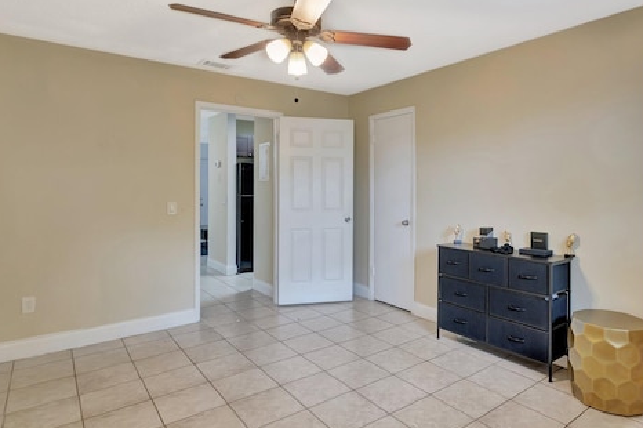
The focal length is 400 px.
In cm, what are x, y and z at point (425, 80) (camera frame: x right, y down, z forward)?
(105, -133, 381)

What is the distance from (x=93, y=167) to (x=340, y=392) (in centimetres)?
272

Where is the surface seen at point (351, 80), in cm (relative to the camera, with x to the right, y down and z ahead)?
(34, -143, 419)

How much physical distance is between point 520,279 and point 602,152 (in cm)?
103

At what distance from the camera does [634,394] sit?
6.84 feet

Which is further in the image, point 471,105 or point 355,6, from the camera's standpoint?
point 471,105

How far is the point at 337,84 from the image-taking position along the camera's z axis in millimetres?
4419

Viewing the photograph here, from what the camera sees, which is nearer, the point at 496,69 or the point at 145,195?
the point at 496,69

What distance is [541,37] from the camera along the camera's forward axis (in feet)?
9.08

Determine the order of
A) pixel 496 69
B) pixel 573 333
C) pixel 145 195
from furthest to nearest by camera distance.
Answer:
pixel 145 195
pixel 496 69
pixel 573 333

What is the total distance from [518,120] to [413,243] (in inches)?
63.4

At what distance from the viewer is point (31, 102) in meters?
3.34

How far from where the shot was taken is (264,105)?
4368 millimetres

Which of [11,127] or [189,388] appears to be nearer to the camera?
[189,388]

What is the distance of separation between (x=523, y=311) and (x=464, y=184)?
1.24 metres

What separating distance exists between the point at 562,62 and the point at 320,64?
177 cm

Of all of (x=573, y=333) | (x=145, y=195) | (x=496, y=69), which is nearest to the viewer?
(x=573, y=333)

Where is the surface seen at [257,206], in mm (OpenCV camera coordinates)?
(-780, -108, 5199)

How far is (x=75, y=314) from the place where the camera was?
357 cm

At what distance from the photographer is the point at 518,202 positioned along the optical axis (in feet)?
9.95

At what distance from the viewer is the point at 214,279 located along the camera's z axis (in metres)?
5.90

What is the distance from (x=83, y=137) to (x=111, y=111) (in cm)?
31

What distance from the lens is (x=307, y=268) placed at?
4.53 m
